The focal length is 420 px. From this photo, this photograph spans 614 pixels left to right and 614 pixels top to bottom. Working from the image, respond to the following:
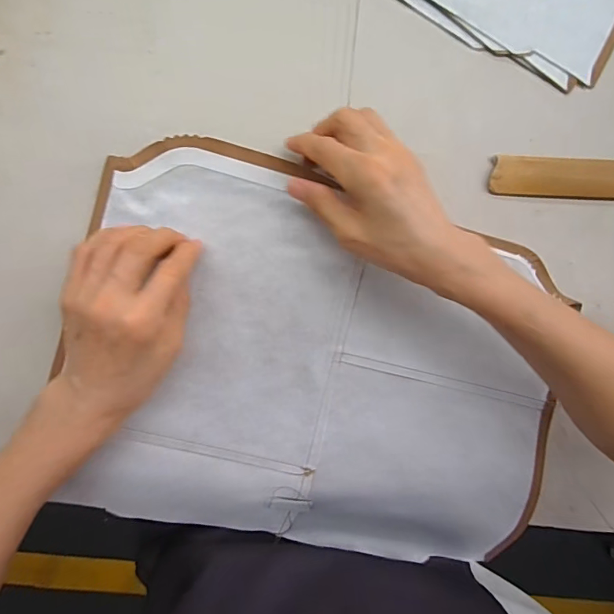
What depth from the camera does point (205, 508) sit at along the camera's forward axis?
357 millimetres

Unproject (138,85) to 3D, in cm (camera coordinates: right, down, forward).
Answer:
(-12.5, -16.3, 31.4)

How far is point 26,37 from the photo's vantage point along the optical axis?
0.301 metres

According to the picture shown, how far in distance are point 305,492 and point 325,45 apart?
0.352m

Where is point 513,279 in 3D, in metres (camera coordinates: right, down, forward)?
(0.131, -0.017, 0.270)

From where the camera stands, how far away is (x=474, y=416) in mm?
357

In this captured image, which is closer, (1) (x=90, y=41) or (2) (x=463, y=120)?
(1) (x=90, y=41)

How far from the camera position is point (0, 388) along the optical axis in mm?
313

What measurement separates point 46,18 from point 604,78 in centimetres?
43.2

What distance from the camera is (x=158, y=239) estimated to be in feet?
0.929

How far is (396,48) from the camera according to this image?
0.333 metres

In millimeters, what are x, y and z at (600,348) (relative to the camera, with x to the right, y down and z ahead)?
(185, 27, 268)

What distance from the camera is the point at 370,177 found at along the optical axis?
0.259 m

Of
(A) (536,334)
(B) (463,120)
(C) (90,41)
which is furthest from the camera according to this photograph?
(B) (463,120)

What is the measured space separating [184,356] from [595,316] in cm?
34.3

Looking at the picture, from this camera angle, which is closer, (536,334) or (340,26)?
(536,334)

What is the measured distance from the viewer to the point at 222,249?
0.328 meters

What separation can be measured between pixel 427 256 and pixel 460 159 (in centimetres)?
13.6

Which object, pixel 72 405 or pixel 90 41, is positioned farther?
pixel 90 41

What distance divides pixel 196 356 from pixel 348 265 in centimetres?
13.8

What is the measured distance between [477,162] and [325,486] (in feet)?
0.956

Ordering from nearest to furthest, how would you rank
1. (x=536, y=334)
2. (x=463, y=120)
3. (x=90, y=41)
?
(x=536, y=334), (x=90, y=41), (x=463, y=120)

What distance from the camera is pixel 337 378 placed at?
340 millimetres
